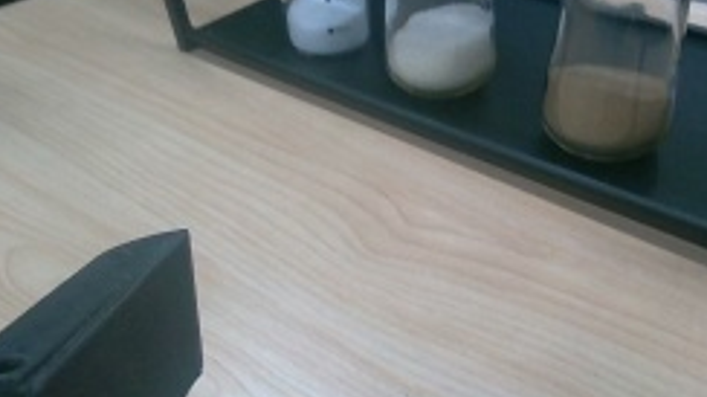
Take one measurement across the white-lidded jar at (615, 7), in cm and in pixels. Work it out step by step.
True span ≈ 5.3 cm
Edge pixels: (564, 0), (684, 17)
Span in the image = √((684 − 564)² + (17 − 0)²) = 121 px
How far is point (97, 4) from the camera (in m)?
0.532
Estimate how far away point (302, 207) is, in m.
0.308
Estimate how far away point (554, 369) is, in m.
0.229
